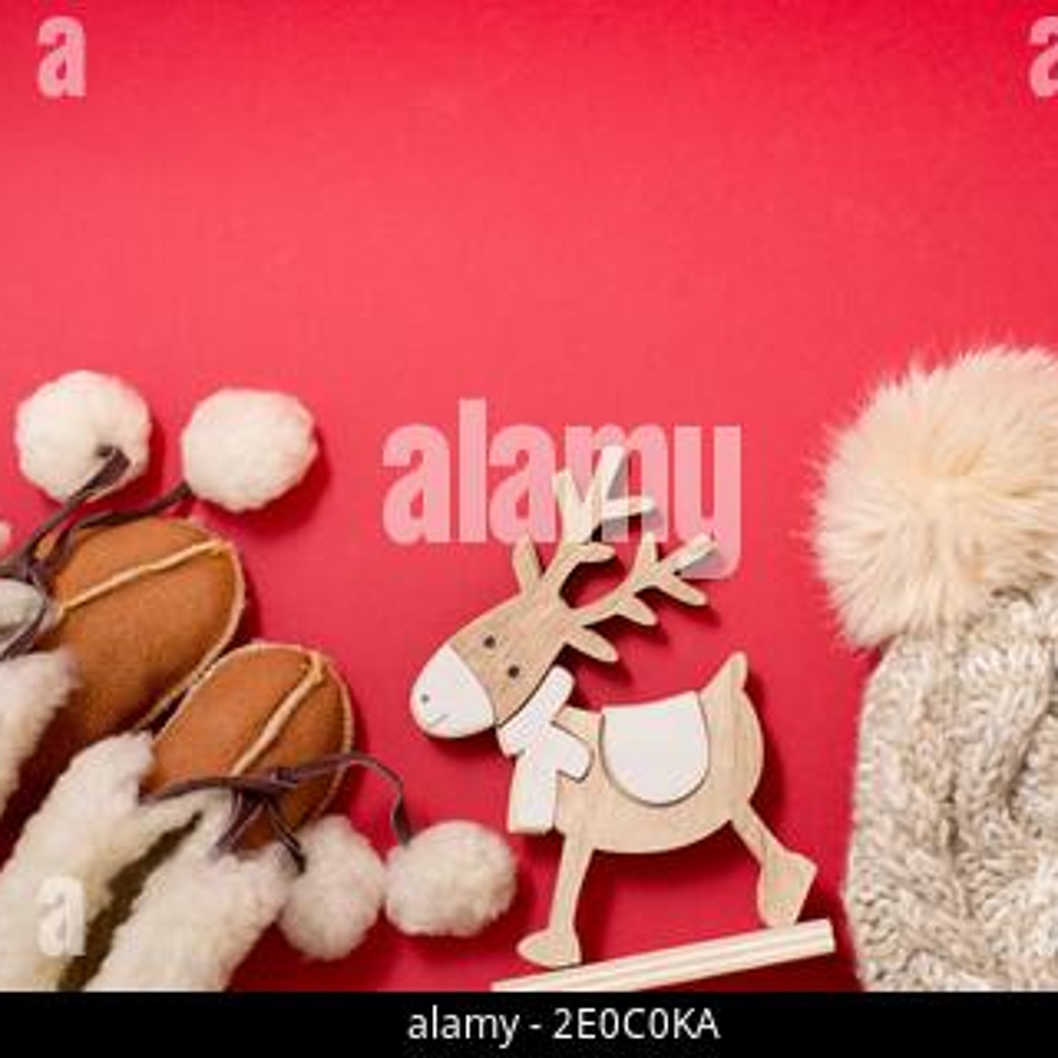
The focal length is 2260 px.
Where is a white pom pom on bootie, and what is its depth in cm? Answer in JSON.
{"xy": [335, 891], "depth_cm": 72.6}
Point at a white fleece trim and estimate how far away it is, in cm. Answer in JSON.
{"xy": [94, 854], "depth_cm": 69.5}
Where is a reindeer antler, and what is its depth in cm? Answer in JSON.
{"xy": [590, 553], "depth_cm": 73.8}
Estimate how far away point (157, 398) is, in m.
0.763
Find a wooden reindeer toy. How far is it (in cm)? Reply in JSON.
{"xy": [616, 745], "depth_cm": 72.5}
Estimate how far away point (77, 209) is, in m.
0.766
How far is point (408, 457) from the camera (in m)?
0.759
